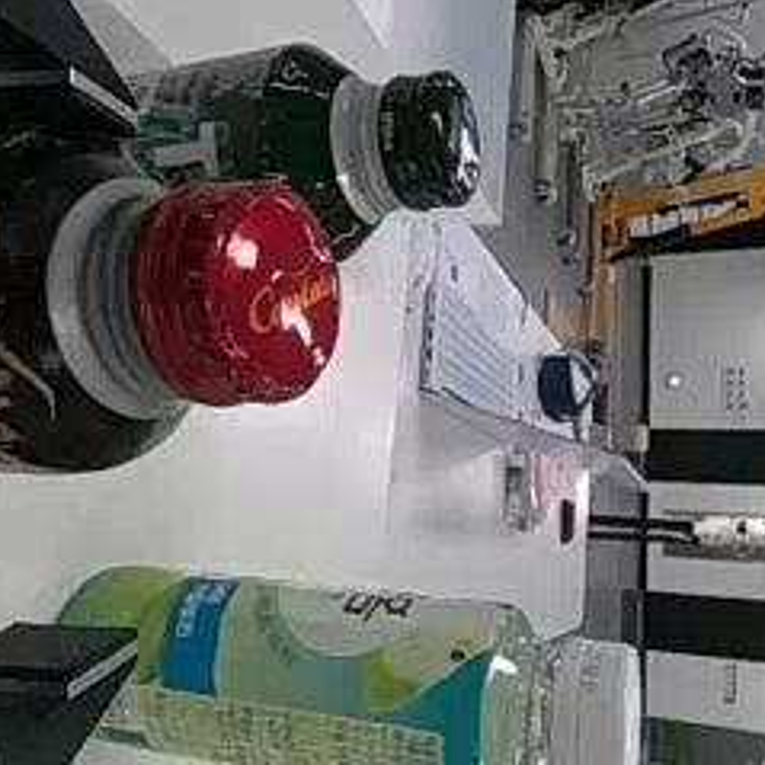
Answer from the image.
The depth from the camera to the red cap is 10.9 cm.
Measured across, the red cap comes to 3.7 cm.
